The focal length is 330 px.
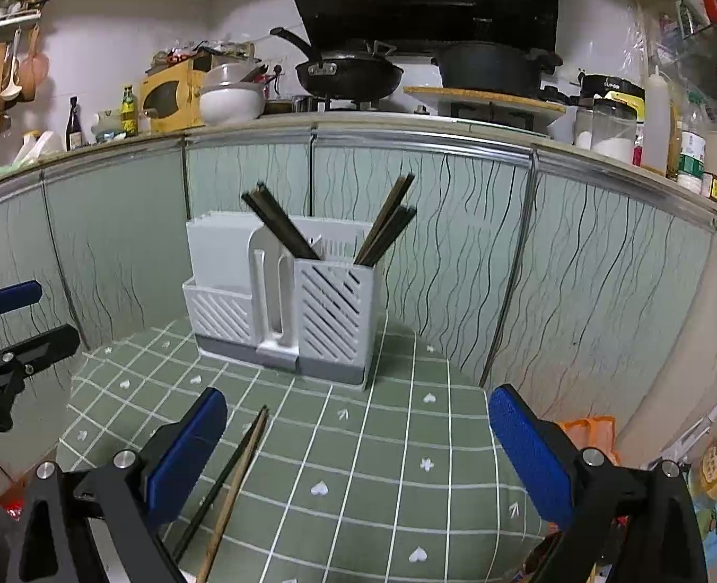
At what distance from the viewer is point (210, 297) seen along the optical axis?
0.367m

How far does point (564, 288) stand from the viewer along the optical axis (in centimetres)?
53.7

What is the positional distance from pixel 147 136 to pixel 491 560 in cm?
107.4

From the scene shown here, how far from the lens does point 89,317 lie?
63.9 cm

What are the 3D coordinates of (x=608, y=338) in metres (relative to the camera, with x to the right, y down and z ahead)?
(0.518, 0.092, 0.524)

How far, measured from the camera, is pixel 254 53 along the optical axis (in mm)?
1167

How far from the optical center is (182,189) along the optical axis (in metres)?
0.857

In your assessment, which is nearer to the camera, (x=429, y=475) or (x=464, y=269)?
(x=429, y=475)

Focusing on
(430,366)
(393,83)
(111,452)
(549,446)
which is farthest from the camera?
(393,83)

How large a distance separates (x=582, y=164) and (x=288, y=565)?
677mm

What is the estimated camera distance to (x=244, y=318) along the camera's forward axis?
370mm

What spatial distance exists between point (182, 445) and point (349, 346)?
28.7 cm

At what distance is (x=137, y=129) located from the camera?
99.3 cm

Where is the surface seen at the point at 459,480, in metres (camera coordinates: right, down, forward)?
(0.101, 0.186, 0.272)

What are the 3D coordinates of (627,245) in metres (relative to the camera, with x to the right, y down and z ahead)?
(0.498, -0.090, 0.448)

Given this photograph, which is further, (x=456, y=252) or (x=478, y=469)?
(x=456, y=252)

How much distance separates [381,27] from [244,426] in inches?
48.77

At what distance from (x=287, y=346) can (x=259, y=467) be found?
0.500 feet

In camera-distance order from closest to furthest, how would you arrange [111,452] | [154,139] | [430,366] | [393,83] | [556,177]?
[111,452] → [430,366] → [556,177] → [154,139] → [393,83]

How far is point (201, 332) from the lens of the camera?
39.6 centimetres

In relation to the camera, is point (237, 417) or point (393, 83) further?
point (393, 83)

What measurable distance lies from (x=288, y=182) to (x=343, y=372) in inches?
19.85

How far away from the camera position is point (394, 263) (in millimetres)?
690
